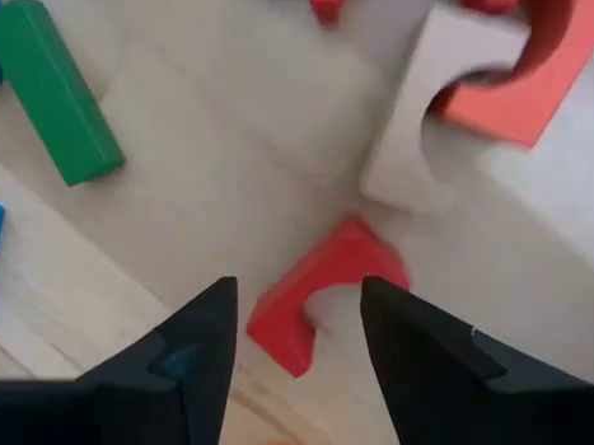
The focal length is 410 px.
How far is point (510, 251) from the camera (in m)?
0.16
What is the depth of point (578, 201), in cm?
15.3
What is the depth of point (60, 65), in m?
0.17
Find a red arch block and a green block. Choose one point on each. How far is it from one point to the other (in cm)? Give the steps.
Red arch block: pixel (352, 256), depth ≈ 14.5 cm
Green block: pixel (22, 36), depth ≈ 16.3 cm
Gap across the image ≈ 15.4 cm
Depth gap = 16.3 − 14.5 = 1.8 cm
Total distance = √(gap across the image² + depth gap²) = √(15.4² + 1.8²) = 15.5 cm
